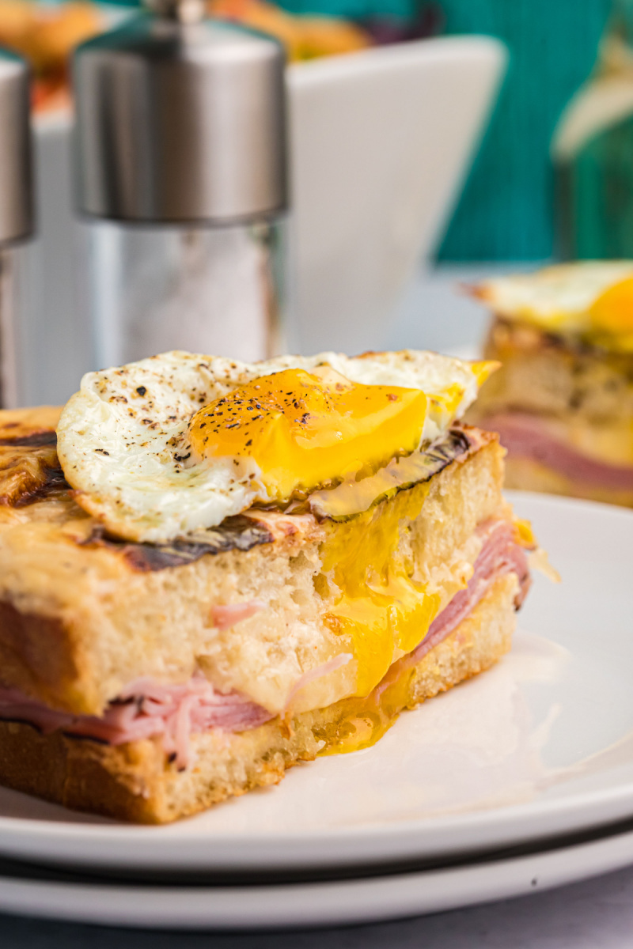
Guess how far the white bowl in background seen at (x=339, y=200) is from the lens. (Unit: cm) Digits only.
64.9

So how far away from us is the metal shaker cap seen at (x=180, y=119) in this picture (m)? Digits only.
0.534

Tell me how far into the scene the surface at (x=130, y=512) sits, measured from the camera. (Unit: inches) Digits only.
13.7

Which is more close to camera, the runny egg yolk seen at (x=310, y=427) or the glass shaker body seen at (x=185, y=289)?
runny egg yolk

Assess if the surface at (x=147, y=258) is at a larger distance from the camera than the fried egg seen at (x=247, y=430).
yes

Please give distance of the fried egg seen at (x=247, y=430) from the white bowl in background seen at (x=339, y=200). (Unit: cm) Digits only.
30.2

